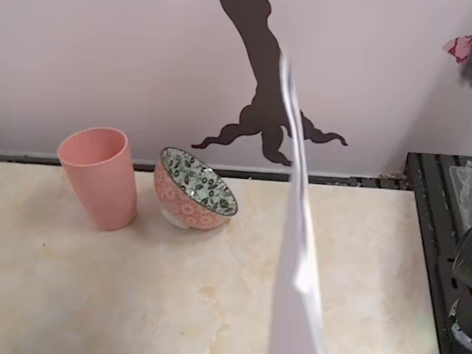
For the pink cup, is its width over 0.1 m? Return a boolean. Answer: false
